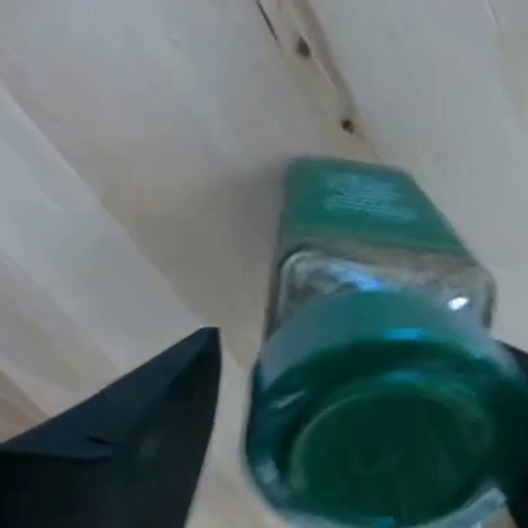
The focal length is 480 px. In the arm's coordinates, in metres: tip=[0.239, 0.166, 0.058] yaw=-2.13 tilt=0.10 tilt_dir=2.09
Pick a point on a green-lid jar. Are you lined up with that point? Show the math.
Green-lid jar: pixel (382, 396)
Where the gripper would land: (342, 345)
Offset right in the picture ~ 0.004 m
Offset up in the picture ~ 0.019 m, ignoring height (the point only appears below the landing spot because of the viewpoint)
Picture right, in the arm's axes = (cos(yaw), sin(yaw)) = (cos(-2.13), sin(-2.13)) = (-0.531, -0.848)
Picture up, in the arm's axes = (-sin(yaw), cos(yaw)) = (0.848, -0.531)
Move = offset right * picture right + offset up * picture up = 0.004 * (-0.531, -0.848) + 0.019 * (0.848, -0.531) = (0.014, -0.013) m
Target = tip + move = (0.239, 0.166) + (0.014, -0.013) = (0.253, 0.153) m
Distance to move = sqrt(0.014**2 + (-0.013)**2) = 0.019 m
Lined up (within 0.02 m)? 0.019 < 0.02, so yes
